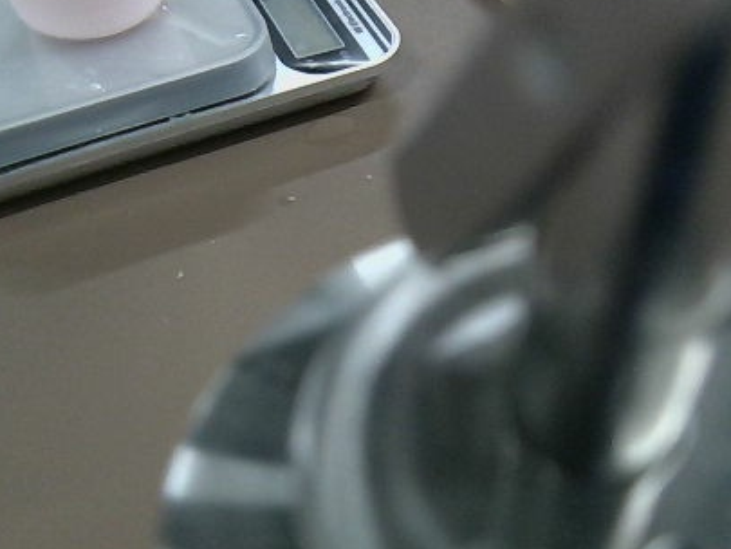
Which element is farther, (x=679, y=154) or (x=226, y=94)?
(x=226, y=94)

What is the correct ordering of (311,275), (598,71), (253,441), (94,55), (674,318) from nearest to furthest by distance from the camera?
1. (598,71)
2. (674,318)
3. (253,441)
4. (311,275)
5. (94,55)

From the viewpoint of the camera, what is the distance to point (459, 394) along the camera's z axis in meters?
0.141

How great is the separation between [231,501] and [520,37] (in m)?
0.095

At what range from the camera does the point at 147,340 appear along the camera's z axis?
0.282m

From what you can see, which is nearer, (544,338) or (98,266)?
(544,338)

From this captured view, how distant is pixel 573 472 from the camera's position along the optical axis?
13.2 centimetres

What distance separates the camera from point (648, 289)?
0.351ft

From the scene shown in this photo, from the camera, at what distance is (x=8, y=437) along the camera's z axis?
261mm

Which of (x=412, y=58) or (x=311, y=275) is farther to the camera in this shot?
(x=412, y=58)

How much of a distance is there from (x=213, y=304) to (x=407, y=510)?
0.563 ft

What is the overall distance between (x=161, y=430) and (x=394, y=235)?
10.6 centimetres

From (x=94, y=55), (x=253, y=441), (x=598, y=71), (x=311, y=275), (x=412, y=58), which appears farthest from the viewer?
(x=412, y=58)

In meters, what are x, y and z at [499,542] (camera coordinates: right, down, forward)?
(0.021, 0.042, 0.126)

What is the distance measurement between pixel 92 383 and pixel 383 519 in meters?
0.167

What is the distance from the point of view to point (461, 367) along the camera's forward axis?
144 millimetres

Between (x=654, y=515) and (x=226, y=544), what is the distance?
2.80 inches

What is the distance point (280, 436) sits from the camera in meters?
0.153

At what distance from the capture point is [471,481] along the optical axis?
0.132 meters

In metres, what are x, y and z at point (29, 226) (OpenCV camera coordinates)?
(-0.125, -0.017, 0.323)

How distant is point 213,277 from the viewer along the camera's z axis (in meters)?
0.299

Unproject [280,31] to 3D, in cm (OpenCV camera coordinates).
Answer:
(-3.5, -10.1, 35.9)
